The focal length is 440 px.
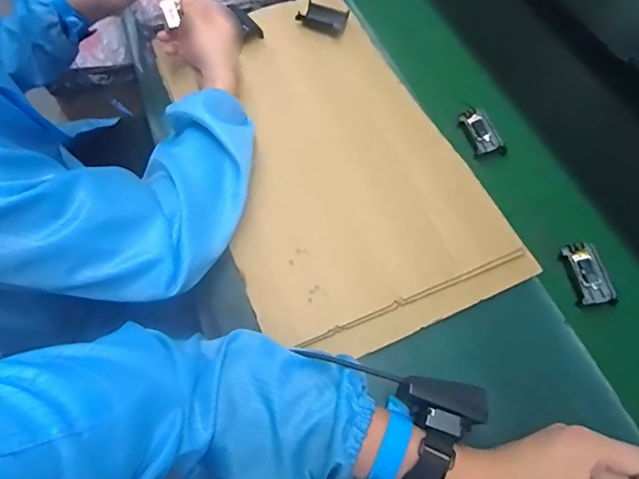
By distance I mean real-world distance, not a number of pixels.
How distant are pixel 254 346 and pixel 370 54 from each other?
46.0cm

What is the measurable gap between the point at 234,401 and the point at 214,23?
443 mm

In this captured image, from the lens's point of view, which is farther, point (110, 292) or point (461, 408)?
point (110, 292)

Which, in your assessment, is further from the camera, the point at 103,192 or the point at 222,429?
the point at 103,192

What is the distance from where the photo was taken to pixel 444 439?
35.3 centimetres

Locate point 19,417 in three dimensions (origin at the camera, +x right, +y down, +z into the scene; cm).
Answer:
(-14.8, 8.8, 21.9)

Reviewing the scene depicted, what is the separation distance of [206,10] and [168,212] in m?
0.277

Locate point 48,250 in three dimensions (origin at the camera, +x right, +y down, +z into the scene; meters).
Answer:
(-0.220, 0.009, 0.360)

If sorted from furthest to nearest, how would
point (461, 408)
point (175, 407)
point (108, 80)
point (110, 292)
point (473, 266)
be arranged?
point (108, 80) → point (473, 266) → point (110, 292) → point (461, 408) → point (175, 407)

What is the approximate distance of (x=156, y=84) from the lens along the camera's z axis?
0.625 metres

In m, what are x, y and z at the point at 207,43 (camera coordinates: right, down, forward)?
(-0.137, -0.240, 0.544)

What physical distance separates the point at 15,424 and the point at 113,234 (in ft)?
0.667

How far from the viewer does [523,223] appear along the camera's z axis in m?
0.534

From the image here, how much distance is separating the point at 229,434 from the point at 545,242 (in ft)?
1.326

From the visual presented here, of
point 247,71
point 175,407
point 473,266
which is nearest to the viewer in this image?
point 175,407

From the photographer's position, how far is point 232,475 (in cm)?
36.1

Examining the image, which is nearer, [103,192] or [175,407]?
[175,407]

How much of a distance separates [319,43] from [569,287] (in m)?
0.469

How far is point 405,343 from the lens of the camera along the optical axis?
1.502ft

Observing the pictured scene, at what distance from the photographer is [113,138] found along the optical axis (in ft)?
2.785

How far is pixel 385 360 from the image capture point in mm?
446

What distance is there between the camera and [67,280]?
0.377m

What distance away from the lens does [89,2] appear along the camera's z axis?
55.9cm
